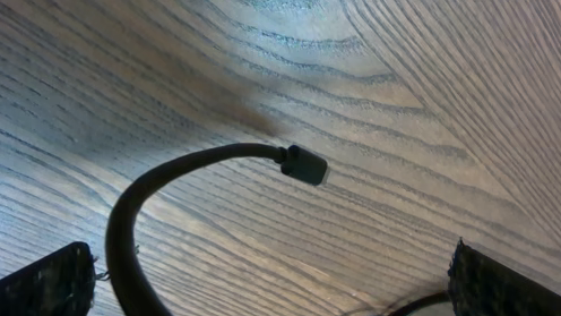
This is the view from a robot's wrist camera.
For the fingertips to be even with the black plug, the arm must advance 10.2cm.
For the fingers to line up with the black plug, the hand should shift 1.6cm right.
